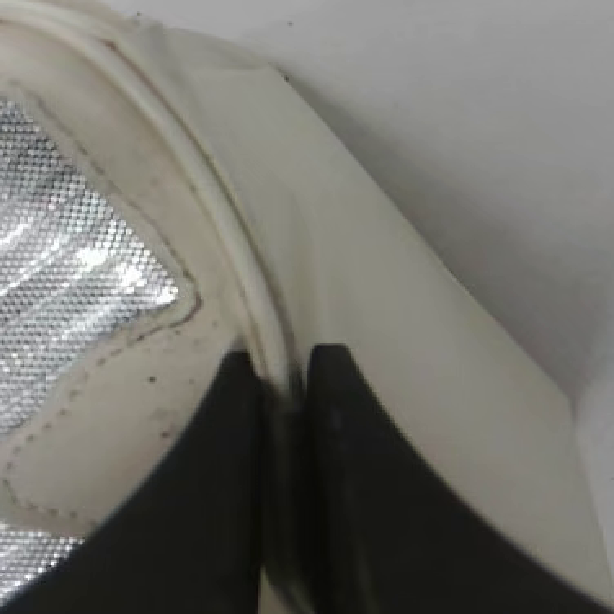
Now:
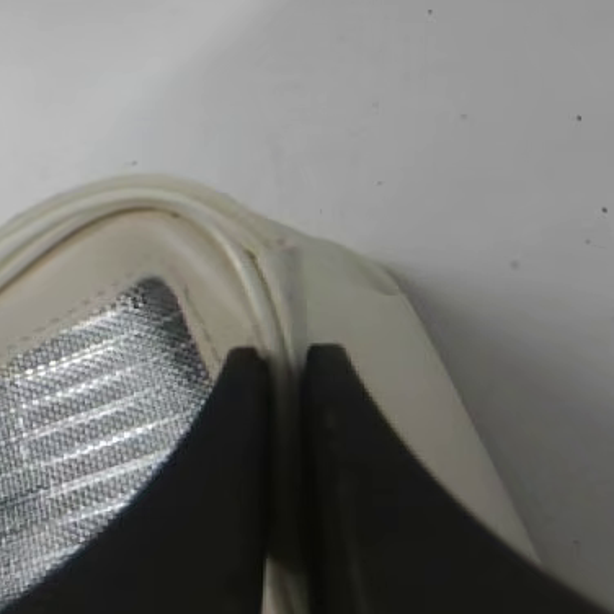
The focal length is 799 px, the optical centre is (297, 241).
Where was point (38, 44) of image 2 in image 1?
out of view
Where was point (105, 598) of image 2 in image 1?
on the gripper
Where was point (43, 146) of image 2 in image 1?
out of view
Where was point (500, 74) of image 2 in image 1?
out of view
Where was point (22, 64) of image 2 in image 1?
out of view
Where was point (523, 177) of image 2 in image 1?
out of view
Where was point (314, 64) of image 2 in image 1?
out of view
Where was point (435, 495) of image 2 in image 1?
on the gripper
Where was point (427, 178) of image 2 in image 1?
out of view
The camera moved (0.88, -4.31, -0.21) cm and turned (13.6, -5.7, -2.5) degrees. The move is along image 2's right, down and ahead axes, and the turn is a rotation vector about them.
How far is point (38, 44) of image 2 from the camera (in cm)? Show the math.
Same point in image 1: out of view, so can't triangulate
Estimated depth ~ 32.8 cm
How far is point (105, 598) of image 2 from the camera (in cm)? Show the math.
Same point in image 1: it moves with the camera, so can't triangulate
Estimated depth ~ 6.2 cm
